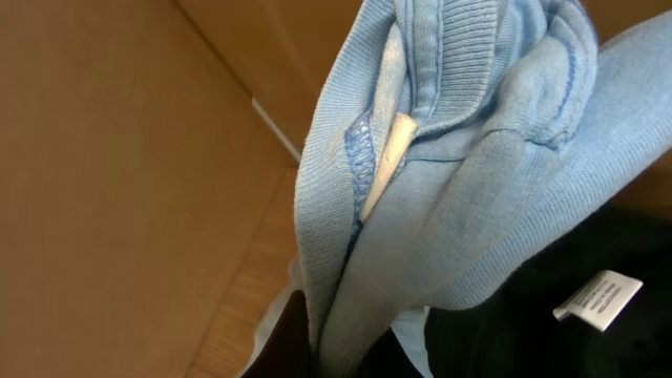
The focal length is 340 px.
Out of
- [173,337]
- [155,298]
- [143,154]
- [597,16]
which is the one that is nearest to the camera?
[597,16]

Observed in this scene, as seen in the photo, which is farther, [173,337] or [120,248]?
[173,337]

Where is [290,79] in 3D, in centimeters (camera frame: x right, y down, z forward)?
(-4.3, -10.0, 30.7)

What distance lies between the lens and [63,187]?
0.244m

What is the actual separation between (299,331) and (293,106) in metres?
0.308

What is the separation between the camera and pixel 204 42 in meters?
0.312

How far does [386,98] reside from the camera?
0.290 ft

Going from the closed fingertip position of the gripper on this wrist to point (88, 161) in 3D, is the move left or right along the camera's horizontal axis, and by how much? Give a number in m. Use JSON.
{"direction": "left", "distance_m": 0.187}

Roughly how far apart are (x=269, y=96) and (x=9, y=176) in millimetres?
216

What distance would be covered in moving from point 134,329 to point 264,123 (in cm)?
25.6

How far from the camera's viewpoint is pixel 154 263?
328 millimetres

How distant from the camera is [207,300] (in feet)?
1.318

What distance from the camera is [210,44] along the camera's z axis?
1.029 ft

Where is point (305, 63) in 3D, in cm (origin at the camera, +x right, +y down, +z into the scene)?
(-2.6, -10.1, 27.3)

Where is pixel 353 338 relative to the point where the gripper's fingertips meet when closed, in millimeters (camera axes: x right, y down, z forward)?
(4, -3, -25)

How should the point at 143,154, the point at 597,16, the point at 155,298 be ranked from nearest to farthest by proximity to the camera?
the point at 597,16
the point at 143,154
the point at 155,298

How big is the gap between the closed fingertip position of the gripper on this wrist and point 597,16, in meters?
0.166

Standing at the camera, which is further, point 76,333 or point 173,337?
point 173,337

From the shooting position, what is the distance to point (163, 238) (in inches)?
13.01

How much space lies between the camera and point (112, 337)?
0.309m

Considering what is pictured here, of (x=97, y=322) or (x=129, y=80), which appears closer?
(x=129, y=80)

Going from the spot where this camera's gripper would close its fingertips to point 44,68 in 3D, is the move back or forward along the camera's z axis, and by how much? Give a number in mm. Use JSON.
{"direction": "forward", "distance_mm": 122}

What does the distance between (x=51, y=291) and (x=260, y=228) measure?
231mm

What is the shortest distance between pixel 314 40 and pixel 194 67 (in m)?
0.134

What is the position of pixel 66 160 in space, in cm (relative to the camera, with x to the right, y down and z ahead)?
(-19.4, -2.1, 24.2)

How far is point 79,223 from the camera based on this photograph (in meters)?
0.260

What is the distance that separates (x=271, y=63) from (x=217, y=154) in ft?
0.400
